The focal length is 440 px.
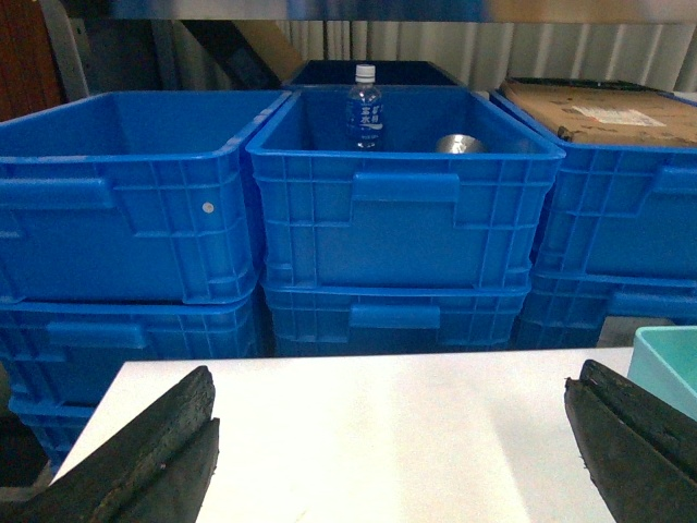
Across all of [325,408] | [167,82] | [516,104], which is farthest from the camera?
[167,82]

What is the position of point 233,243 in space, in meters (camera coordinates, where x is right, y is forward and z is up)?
(-0.127, 0.449, 0.029)

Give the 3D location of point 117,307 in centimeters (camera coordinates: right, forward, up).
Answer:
(-25.7, 46.8, -3.8)

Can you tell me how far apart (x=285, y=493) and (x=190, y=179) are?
28.1cm

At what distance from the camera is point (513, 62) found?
73.20 inches

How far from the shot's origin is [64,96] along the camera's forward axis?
0.74m

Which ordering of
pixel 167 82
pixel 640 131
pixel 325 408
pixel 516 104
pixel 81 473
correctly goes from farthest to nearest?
1. pixel 167 82
2. pixel 516 104
3. pixel 640 131
4. pixel 325 408
5. pixel 81 473

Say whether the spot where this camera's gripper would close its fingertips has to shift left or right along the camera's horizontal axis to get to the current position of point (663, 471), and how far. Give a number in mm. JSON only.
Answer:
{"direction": "right", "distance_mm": 44}

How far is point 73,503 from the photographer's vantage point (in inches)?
2.44

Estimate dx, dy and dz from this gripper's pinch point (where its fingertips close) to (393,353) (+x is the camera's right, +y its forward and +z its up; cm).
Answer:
(3.5, 44.6, -7.9)

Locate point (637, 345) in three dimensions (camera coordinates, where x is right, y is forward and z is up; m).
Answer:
(0.226, 0.354, -0.060)

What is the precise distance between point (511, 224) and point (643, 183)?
0.15 meters

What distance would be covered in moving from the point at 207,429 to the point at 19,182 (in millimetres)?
415

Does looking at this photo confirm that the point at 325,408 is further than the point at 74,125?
No

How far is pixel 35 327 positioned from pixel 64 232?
0.14m

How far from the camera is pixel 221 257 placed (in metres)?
0.45

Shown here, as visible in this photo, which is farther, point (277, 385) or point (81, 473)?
point (277, 385)

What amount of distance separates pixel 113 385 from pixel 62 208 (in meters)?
0.18

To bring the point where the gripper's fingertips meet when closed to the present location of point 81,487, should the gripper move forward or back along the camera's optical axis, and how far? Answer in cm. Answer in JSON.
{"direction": "back", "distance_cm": 3.5}

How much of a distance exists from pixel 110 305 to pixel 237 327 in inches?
5.37

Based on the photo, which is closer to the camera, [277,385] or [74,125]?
[277,385]

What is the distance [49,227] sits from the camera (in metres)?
0.42

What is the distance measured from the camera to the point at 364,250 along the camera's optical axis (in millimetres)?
478

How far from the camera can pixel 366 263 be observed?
487 millimetres

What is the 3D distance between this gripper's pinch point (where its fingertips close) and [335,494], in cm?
29.0

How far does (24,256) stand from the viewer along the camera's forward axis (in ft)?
1.45

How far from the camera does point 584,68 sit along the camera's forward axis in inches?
72.12
